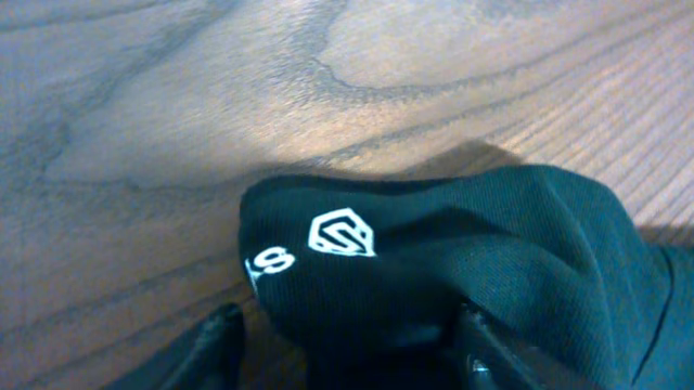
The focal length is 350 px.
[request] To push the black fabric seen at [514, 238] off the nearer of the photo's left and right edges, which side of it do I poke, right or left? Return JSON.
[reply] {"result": "left"}
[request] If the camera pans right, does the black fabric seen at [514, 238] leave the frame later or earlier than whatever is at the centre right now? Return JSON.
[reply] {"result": "later"}
